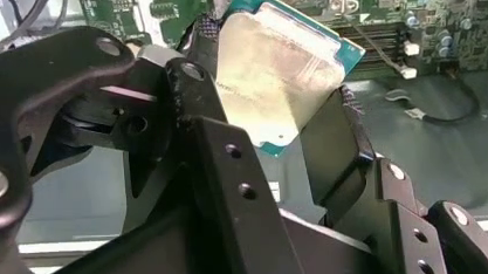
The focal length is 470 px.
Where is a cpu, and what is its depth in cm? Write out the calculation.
Position in the image: (276, 75)
Opposite edges: (218, 42), (321, 104)
Size in the image = sqrt((321 - 218)^2 + (104 - 42)^2) = 120 px
Real size ≈ 3.9 cm
Distance = focal length * real size / size in the image = 470 * 3.9 / 120 = 15.3 cm
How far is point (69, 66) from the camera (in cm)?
9.1
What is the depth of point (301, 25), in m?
0.139
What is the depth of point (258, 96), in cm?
15.1
